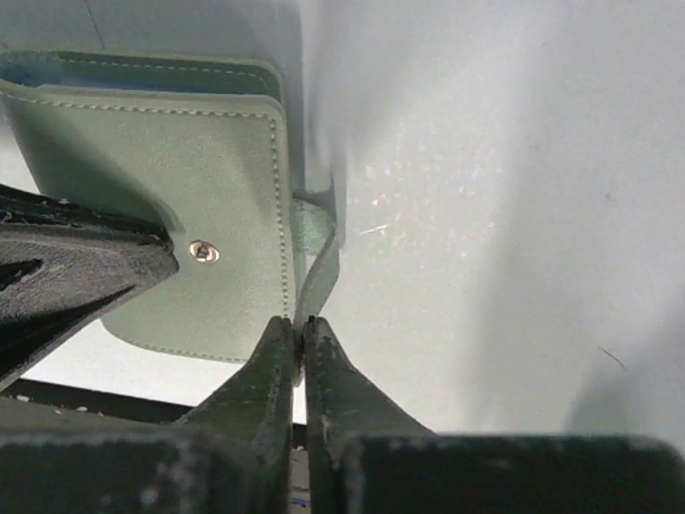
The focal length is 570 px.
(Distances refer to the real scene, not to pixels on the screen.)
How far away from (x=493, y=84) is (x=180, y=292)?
0.353 feet

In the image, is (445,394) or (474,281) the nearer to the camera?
(474,281)

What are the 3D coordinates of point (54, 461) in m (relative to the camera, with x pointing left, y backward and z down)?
(0.017, -0.032, 0.012)

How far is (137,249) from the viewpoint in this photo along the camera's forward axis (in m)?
0.148

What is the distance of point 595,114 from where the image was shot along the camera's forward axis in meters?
0.130

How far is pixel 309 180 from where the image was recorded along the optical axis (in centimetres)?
15.7

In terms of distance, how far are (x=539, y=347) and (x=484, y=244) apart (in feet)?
0.165

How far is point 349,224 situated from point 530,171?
0.051 metres

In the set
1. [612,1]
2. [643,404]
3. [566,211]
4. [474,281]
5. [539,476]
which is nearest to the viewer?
[539,476]

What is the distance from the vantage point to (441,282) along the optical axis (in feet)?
0.582

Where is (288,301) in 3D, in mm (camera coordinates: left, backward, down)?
(17, -172, 13)

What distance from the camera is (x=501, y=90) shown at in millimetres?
130

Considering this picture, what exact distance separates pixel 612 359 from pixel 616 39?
11.0 cm

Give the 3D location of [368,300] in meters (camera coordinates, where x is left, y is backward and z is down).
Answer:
(-0.008, -0.189, 0.014)

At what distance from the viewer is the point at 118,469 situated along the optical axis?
0.032 meters

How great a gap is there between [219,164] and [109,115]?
2.8 centimetres

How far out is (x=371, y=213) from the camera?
162 mm

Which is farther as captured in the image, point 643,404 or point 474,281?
point 643,404

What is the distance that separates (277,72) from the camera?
0.133m

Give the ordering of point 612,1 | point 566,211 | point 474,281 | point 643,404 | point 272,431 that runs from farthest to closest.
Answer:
point 643,404 → point 474,281 → point 566,211 → point 612,1 → point 272,431

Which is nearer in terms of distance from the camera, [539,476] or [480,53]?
[539,476]

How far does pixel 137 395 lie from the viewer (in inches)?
10.66

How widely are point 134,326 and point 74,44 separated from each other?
0.094 metres
